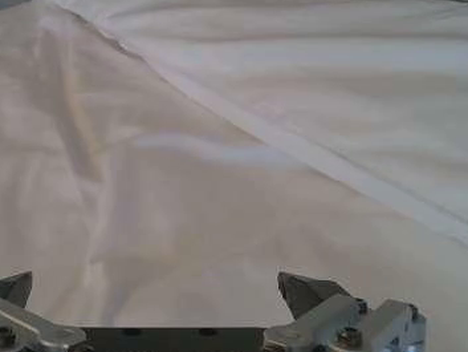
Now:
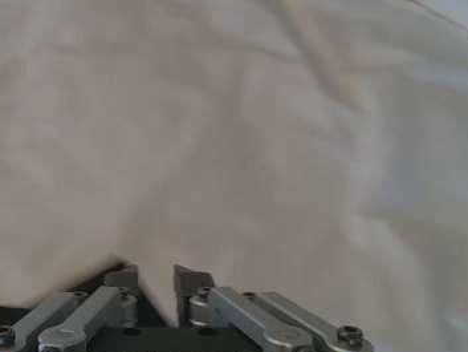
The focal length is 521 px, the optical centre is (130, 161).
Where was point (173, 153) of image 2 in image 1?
out of view
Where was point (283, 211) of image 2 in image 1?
[36, 275]
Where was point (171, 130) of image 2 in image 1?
out of view
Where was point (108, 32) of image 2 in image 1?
out of view
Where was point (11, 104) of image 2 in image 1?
out of view
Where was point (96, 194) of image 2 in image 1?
out of view
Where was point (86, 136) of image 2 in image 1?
out of view
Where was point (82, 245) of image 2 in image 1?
out of view
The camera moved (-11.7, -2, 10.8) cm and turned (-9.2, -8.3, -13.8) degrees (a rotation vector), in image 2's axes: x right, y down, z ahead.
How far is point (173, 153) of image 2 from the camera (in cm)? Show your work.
In image 1: out of view, so can't triangulate
Estimated depth ~ 36.6 cm
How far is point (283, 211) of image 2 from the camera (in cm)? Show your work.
In image 1: (36, 275)
Lens distortion: small
Corrected for the turn = (36, 275) rotated by (9.2, 8.3, 13.8) degrees = (99, 173)
Parallax in x = 99 - 283 = -184 px
Pixels from centre = 99 - 130 = -31 px
Depth = (focal length * move right - pixels from centre * move ahead) / parallax = (521 * (-11.7) - (-31) * 10.8) / (-184) = (-6095.7 - (-334.8)) / (-184) = -5760.9 / (-184) = 31.3 cm
